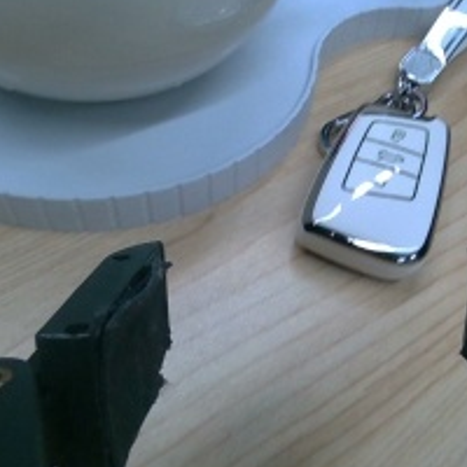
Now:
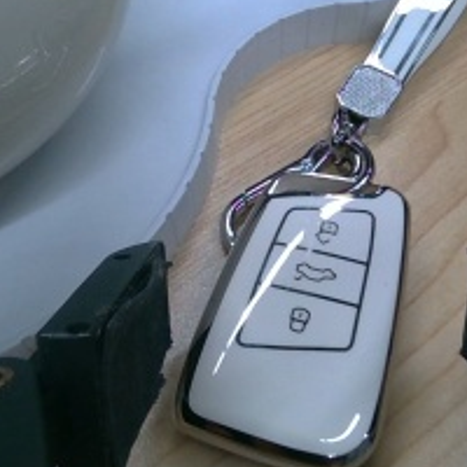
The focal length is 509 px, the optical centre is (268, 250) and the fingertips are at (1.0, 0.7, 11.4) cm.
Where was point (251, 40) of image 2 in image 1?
[341, 23]
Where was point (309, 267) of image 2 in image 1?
[387, 153]
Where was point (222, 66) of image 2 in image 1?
[322, 37]
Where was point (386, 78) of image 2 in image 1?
[433, 58]
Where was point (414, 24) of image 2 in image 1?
[454, 25]
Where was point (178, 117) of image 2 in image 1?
[293, 66]
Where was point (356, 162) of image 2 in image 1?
[413, 104]
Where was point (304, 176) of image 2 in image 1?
[380, 107]
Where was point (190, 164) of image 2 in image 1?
[302, 96]
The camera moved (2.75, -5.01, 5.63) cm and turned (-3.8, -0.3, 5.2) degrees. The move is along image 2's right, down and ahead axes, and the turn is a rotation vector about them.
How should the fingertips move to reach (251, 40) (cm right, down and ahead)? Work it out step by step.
Match in image 1: (341, 23)
Lens distortion: small
Without the rotation = (341, 23) rotated by (3.8, 0.3, -5.2) degrees = (323, -25)
Shift in x = 323 - 251 = 72 px
Pixels from centre = 323 - 268 = 55 px
Depth = (focal length * move right - pixels from centre * move ahead) / shift = (509 * 2.75 - 55 * 5.63) / 72 = (1399.75 - 309.65) / 72 = 1090.1 / 72 = 15.1 cm
Right of the camera = (x - centre x) * depth / focal length = (251 - 268) * 15.1 / 509 = -0.5 cm
Down from the camera = (y - centre y) * depth / focal length = (40 - 250) * 15.1 / 509 = -6.2 cm
From the fingertips = (right, down, depth) - fingertips = (-0.5, -6.2, 15.1) - (1.0, 0.7, 11.4) = (-1.5, -6.9, 3.7) cm
Between the fingers? no
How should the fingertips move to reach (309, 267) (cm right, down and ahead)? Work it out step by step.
Match in image 1: (387, 153)
Lens distortion: small
Without the rotation = (387, 153) rotated by (3.8, 0.3, -5.2) degrees = (381, 107)
Shift in y = 107 - 267 = -160 px
Pixels from centre = 107 - 250 = -143 px
Depth = (focal length * move down - pixels from centre * move ahead) / shift = (509 * (-5.01) - (-143) * 5.63) / (-160) = (-2550.09 - (-805.09)) / (-160) = -1745 / (-160) = 10.9 cm
Right of the camera = (x - centre x) * depth / focal length = (309 - 268) * 10.9 / 509 = 0.9 cm
Down from the camera = (y - centre y) * depth / focal length = (267 - 250) * 10.9 / 509 = 0.4 cm
From the fingertips = (right, down, depth) - fingertips = (0.9, 0.4, 10.9) - (1.0, 0.7, 11.4) = (-0.1, -0.3, -0.5) cm
Between the fingers? yes
